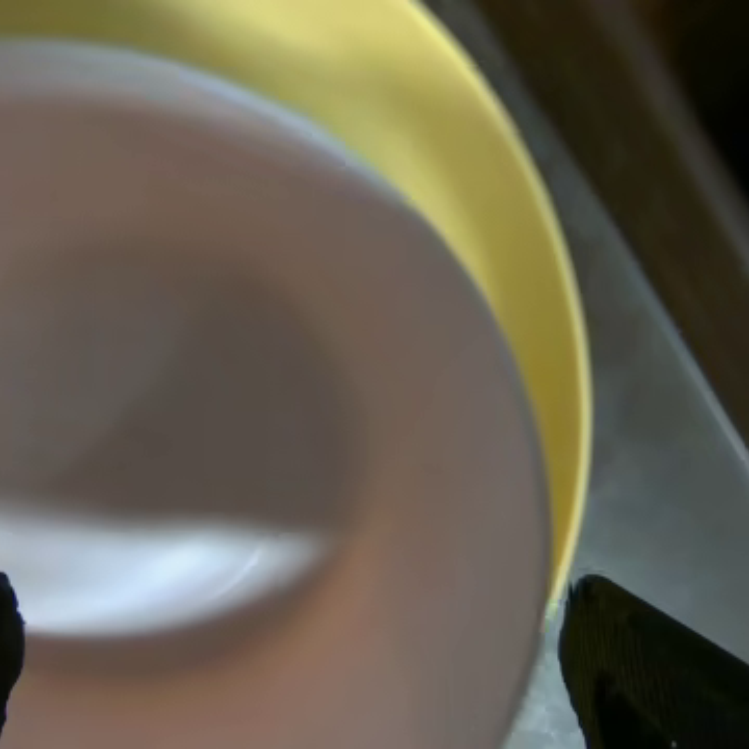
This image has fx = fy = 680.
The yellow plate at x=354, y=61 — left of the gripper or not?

Nope.

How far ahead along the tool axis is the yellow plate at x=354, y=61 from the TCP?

61mm.

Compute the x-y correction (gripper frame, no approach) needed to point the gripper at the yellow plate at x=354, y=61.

Right by 13mm and up by 70mm.

